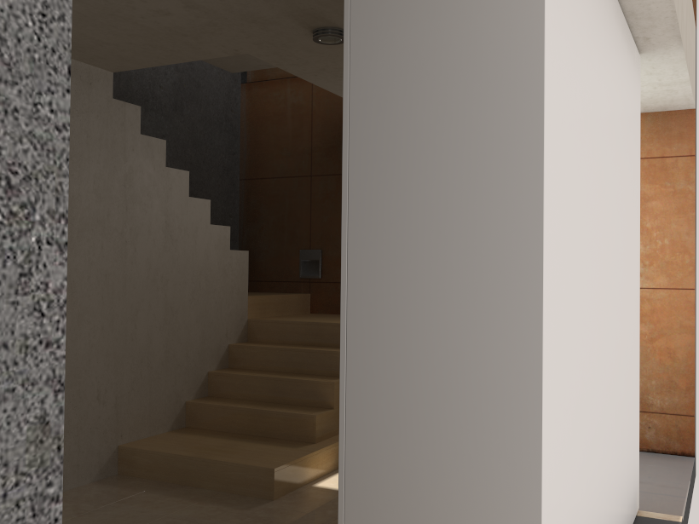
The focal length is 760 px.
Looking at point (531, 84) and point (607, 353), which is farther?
point (607, 353)

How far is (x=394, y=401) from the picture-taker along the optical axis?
2173mm

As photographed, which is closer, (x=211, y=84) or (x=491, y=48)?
(x=491, y=48)

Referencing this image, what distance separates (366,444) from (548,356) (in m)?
0.59

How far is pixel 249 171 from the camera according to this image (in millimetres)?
7222

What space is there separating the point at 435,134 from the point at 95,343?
10.3 ft

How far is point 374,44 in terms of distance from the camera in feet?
7.28

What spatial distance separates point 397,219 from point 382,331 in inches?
12.8

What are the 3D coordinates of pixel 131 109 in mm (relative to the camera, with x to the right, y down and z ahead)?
(-1391, -975, 4831)

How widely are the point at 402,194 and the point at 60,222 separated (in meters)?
1.92

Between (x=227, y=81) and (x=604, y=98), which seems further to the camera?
(x=227, y=81)

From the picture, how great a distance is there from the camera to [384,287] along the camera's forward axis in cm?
219

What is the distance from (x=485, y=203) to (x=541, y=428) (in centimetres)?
62

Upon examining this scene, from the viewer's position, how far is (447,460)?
82.5 inches

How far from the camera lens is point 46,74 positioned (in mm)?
272

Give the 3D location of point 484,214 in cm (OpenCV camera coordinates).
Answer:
(37, -13, 206)

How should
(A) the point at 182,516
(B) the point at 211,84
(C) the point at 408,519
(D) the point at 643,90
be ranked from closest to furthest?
(C) the point at 408,519
(A) the point at 182,516
(D) the point at 643,90
(B) the point at 211,84

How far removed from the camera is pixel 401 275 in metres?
2.17

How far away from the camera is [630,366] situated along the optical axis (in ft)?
12.3

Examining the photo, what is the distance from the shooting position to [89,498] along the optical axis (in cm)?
423

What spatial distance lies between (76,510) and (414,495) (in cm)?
257

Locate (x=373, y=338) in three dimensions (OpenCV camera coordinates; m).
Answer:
(0.07, 0.22, 2.20)

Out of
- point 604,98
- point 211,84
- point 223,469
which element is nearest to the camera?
point 604,98
